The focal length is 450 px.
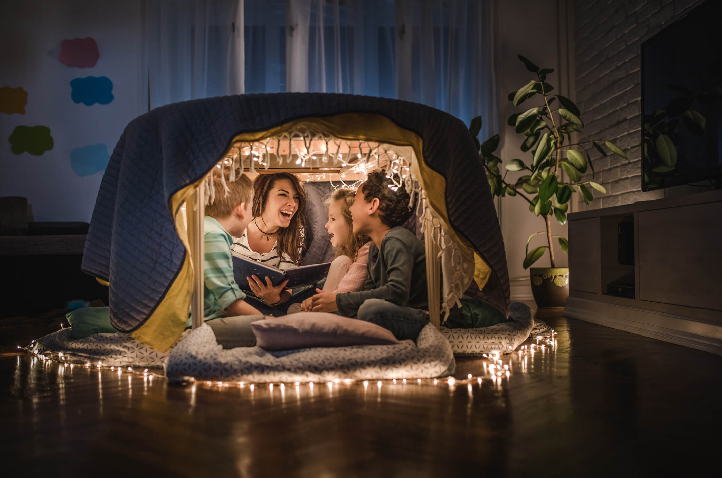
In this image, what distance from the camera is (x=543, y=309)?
2.92 meters

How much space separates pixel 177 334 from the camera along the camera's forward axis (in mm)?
1399

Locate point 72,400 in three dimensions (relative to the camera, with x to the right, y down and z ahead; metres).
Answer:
(-0.71, 0.40, 1.10)

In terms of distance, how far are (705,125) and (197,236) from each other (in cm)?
209

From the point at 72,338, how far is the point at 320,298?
0.91 m

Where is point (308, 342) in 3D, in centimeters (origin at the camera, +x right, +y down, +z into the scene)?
(-16, 31, 135)

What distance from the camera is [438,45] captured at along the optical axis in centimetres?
348

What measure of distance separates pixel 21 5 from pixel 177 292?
362cm

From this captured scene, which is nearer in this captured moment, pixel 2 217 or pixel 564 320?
pixel 564 320

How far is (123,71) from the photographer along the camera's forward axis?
3.55 m

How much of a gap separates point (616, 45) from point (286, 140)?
8.64ft

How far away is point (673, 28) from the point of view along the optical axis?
6.88ft

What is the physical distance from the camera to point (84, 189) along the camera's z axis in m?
3.52

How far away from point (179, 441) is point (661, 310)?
1938 mm

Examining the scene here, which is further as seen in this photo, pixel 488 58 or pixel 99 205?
pixel 488 58

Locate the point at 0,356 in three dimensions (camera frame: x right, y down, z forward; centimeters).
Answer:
(-131, 43, 162)

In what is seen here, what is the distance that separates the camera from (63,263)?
2658 millimetres

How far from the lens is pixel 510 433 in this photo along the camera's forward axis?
0.87m

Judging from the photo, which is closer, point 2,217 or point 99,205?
point 99,205

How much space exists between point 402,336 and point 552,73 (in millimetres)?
2924

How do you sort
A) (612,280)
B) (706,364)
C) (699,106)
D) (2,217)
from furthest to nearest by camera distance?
(2,217) → (612,280) → (699,106) → (706,364)

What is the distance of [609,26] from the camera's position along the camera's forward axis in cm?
309

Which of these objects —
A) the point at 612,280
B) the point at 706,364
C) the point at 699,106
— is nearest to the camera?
the point at 706,364
